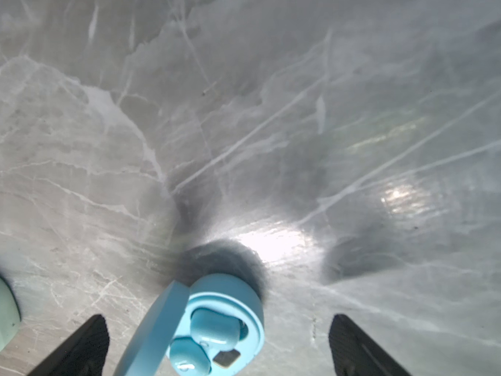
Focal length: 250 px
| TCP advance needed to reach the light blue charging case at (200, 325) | 0.005 m |
